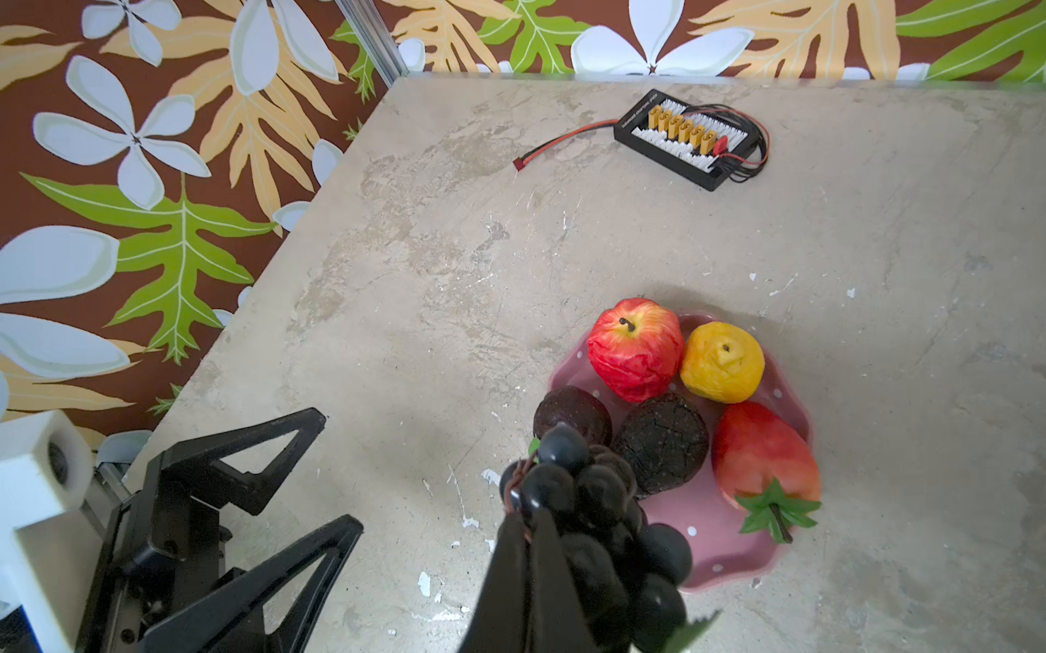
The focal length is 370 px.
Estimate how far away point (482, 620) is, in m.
0.06
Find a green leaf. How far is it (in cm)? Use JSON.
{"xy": [176, 250], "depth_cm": 50.0}
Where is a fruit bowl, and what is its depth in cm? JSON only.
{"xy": [731, 556], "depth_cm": 25.0}
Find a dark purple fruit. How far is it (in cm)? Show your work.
Pixel: (568, 404)
Edge pixels: (536, 410), (609, 418)
Apparent size = sqrt((609 - 536)^2 + (418 - 410)^2) = 73 px
True size: about 5.4 cm
Depth = focal length * true size / apparent size = 370 * 5.4 / 73 = 27.4 cm
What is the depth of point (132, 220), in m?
0.46
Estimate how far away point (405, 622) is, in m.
0.31
